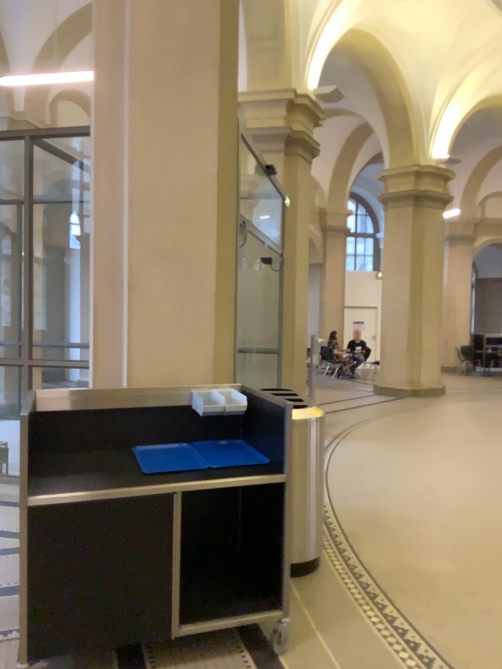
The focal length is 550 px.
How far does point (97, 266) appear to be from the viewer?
11.1 feet

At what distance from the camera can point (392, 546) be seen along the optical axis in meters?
3.83

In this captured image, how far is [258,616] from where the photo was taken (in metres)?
2.66

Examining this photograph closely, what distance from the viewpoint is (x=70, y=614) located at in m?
2.34

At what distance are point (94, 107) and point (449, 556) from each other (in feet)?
12.0

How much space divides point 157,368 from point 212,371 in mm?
398

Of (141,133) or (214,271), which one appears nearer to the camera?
(141,133)

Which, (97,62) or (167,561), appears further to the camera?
(97,62)

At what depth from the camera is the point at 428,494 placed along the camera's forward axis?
484cm

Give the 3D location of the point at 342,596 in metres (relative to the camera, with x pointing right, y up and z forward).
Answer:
(0.52, -1.50, 3.15)

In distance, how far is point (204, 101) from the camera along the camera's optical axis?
3.41 metres

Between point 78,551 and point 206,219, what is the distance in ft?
6.56

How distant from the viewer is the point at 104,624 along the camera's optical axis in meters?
2.39

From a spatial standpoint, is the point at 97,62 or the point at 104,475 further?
the point at 97,62

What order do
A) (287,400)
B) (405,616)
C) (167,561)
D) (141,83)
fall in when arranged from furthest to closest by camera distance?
(287,400) → (141,83) → (405,616) → (167,561)

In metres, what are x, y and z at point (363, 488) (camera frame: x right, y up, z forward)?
(1.00, -1.41, 4.98)

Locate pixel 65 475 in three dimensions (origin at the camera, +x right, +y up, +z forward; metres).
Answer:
(-0.91, -0.69, 2.68)

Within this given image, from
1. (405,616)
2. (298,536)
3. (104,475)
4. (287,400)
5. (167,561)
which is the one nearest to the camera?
(167,561)

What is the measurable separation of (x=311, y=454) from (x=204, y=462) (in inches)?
33.1

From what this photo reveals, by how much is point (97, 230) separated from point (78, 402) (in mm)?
1085

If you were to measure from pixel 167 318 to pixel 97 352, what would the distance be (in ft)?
1.71

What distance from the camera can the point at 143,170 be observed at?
3197 millimetres

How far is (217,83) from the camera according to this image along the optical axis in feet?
11.5
